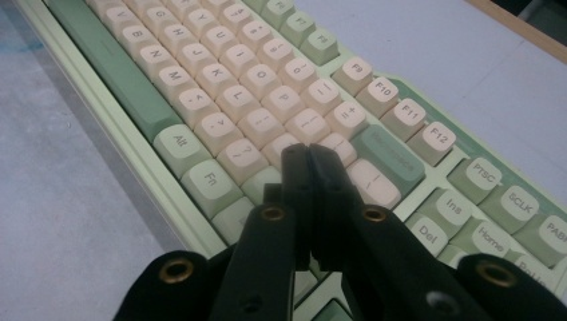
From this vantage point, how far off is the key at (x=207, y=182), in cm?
12
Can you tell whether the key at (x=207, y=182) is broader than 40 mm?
nope
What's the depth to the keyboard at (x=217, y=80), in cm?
15
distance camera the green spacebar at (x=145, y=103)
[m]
0.14
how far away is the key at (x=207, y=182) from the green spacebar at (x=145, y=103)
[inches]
2
